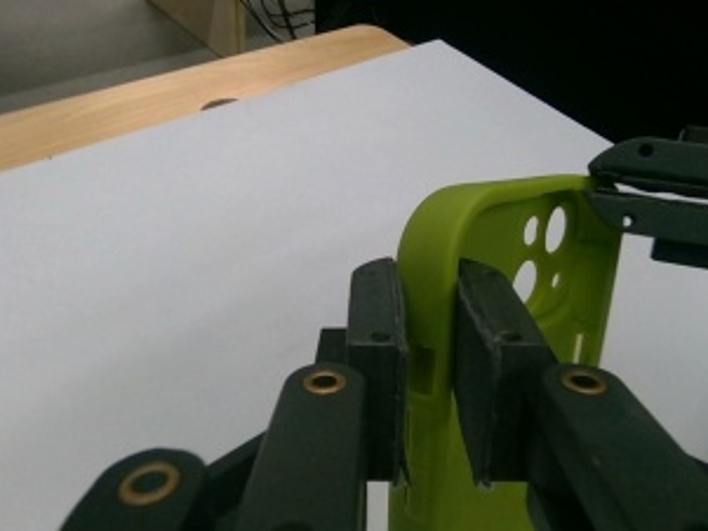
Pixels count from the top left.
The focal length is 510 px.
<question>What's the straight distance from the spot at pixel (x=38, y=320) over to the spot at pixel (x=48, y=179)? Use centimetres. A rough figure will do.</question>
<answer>11 centimetres</answer>
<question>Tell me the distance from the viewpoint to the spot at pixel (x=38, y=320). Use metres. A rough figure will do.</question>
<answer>0.27 metres</answer>
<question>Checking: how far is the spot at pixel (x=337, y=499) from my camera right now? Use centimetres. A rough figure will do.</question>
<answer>5 centimetres</answer>
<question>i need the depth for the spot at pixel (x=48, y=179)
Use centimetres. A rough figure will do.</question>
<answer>33 centimetres</answer>
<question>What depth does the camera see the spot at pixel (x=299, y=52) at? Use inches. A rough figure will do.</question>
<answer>21 inches</answer>
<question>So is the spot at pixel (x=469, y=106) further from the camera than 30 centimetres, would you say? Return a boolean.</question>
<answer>true</answer>
